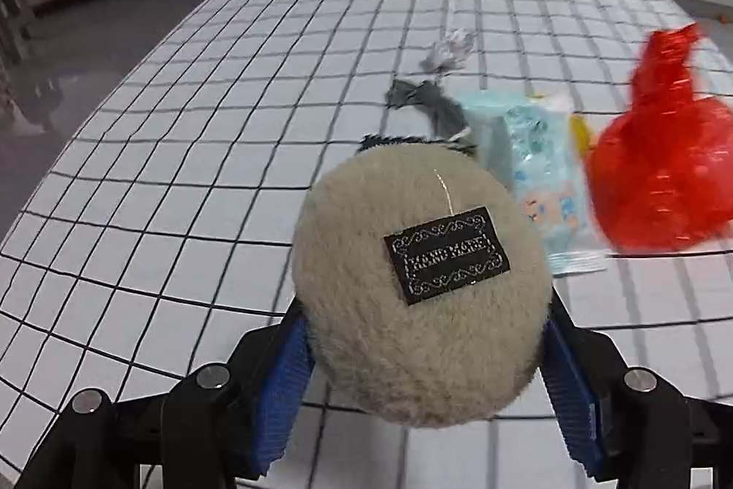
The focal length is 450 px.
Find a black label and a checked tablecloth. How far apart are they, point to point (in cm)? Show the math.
Black label: pixel (447, 262), depth ≈ 9.5 cm
Checked tablecloth: pixel (149, 200), depth ≈ 28.5 cm
Difference across the image ≈ 20.9 cm
Depth difference = 28.5 − 9.5 = 19.0 cm
Total distance = √(difference across the image² + depth difference²) = √(20.9² + 19.0²) = 28.2 cm
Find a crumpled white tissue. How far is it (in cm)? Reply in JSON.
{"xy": [449, 48], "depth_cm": 37.6}
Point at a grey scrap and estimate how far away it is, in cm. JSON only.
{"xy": [422, 99], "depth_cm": 34.2}
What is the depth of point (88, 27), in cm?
191.5
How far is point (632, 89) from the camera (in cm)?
22.8
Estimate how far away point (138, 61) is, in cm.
151.4
